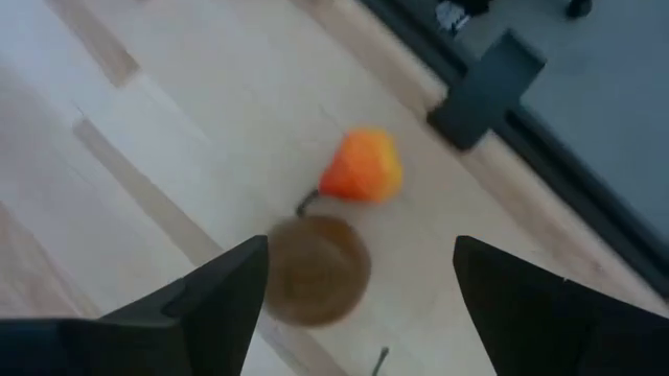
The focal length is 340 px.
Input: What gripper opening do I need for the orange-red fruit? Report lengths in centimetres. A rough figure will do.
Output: 3 centimeters
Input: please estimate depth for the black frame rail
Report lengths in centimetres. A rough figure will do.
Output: 15 centimeters
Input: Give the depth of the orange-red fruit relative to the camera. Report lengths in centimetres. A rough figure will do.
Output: 13 centimeters
